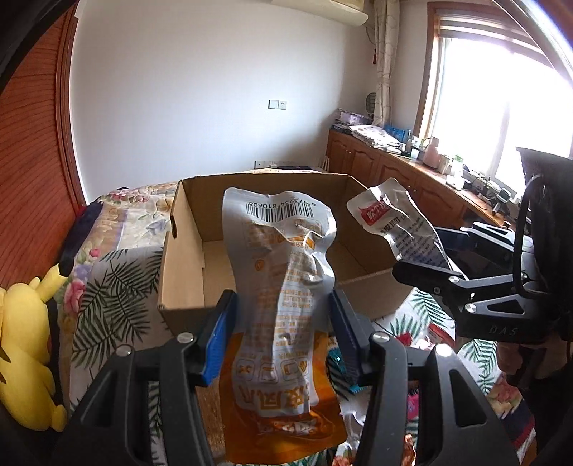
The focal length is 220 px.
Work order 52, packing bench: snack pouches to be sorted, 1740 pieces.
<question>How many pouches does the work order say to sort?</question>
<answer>The work order says 1740 pieces.</answer>
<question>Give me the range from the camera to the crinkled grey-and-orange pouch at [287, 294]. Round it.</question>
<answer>Approximately 10 centimetres.</answer>
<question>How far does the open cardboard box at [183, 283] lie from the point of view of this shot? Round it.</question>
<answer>That's 21 centimetres.</answer>
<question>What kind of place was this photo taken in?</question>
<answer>It's a room indoors, with a bright window and a wooden cabinet along the side.</answer>
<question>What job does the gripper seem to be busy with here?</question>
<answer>Moving packets into or out of a box.</answer>
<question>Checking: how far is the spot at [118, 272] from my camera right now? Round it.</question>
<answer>It's 29 centimetres away.</answer>
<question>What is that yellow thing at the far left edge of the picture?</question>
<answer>It looks like a yellow plush toy, only partly in view.</answer>
